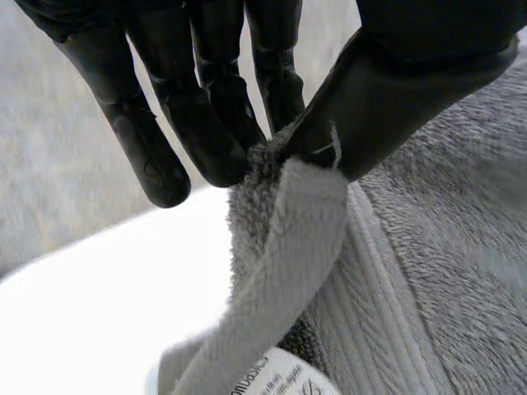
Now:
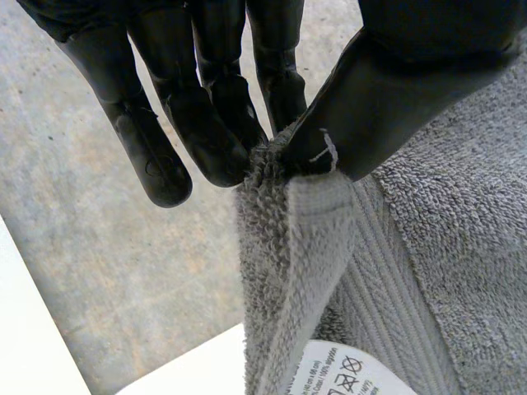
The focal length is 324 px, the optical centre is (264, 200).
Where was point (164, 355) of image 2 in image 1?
[78, 232]
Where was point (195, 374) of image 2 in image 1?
[110, 249]
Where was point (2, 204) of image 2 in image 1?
out of view
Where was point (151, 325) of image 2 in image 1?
[61, 196]
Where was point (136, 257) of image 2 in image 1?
[35, 111]
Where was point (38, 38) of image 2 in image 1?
out of view
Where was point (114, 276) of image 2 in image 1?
[5, 132]
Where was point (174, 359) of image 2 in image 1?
[91, 236]
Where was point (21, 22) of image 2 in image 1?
out of view
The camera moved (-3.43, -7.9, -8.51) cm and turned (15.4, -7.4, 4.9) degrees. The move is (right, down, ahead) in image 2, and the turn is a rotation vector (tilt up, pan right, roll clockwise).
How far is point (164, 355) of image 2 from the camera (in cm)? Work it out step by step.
In image 1: (78, 232)
Lens distortion: small
With the camera's turn undone = (78, 232) rotated by (-15.4, 7.4, -4.9) degrees = (127, 334)
Shift in x = 127 - 164 = -37 px
Pixels from centre = 127 - 264 = -137 px
Depth = (focal length × move right - pixels from centre × move ahead) / shift = (324 × (-3.43) - (-137) × (-8.51)) / (-37) = (-1111.32 - 1165.87) / (-37) = -2277.19 / (-37) = 61.5 cm
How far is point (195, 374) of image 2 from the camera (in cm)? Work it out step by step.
In image 1: (110, 249)
Lens distortion: small
With the camera's turn undone = (110, 249) rotated by (-15.4, 7.4, -4.9) degrees = (157, 351)
Shift in x = 157 - 195 = -38 px
Pixels from centre = 157 - 264 = -107 px
Depth = (focal length × move right - pixels from centre × move ahead) / shift = (324 × (-3.43) - (-107) × (-8.51)) / (-38) = (-1111.32 - 910.57) / (-38) = -2021.89 / (-38) = 53.2 cm
